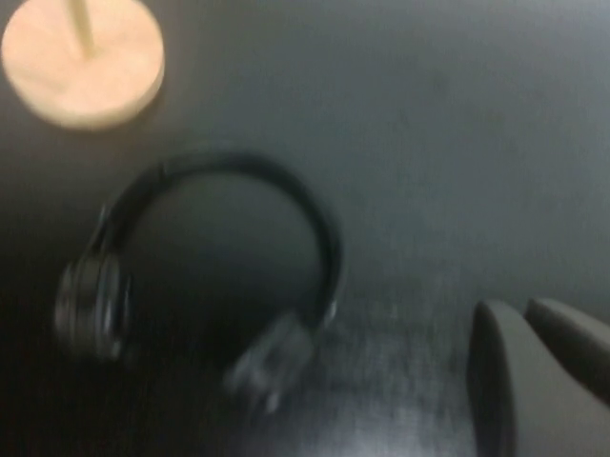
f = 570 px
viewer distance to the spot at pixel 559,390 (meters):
0.077
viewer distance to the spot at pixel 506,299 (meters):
0.341
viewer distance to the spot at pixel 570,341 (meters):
0.094
